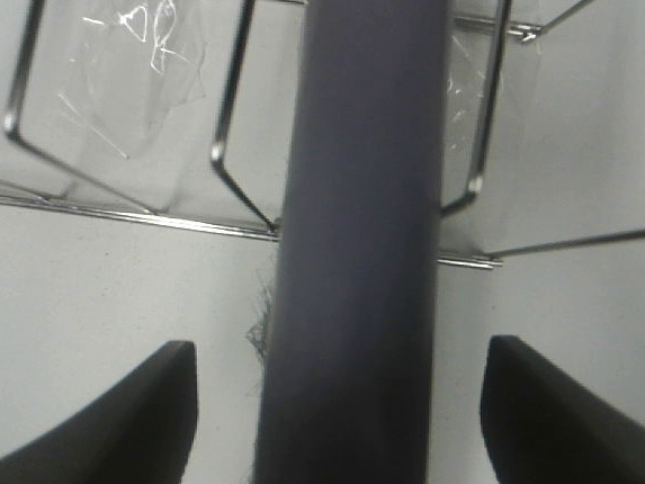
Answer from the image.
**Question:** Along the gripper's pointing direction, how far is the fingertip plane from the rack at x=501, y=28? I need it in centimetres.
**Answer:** roughly 10.3 cm

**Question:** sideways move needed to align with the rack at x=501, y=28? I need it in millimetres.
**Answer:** right 58 mm

